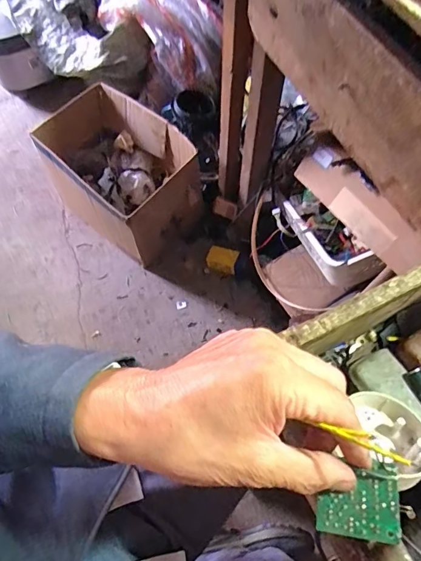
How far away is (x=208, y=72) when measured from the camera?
1225mm

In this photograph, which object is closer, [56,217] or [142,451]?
[142,451]

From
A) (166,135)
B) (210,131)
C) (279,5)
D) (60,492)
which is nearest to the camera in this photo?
(60,492)

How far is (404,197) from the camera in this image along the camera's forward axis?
1.483 ft

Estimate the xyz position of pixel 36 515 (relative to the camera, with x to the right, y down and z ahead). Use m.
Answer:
(-0.156, 0.211, 0.375)

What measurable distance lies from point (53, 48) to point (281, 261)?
904 millimetres

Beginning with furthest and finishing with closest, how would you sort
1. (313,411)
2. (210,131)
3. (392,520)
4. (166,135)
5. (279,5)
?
1. (210,131)
2. (166,135)
3. (279,5)
4. (392,520)
5. (313,411)

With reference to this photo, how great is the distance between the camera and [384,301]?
0.305 m

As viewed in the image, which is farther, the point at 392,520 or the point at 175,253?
the point at 175,253

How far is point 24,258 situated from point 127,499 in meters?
0.903

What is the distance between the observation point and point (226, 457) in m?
0.205

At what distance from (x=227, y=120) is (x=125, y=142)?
30.7cm

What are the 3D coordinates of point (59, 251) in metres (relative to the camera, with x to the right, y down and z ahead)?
(-0.420, -0.080, 1.164)

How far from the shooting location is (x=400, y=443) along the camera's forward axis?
0.300m

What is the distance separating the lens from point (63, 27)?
1172 mm

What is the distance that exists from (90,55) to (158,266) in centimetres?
60.6

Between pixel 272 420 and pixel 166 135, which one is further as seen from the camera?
pixel 166 135

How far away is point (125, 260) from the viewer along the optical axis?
1138 mm

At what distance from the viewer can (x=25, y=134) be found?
1267 millimetres

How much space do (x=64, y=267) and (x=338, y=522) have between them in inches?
41.43

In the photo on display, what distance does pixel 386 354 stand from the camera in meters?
0.356

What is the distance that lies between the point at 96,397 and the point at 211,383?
0.067 metres

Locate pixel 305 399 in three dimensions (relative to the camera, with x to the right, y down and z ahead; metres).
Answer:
(0.046, 0.058, 0.203)
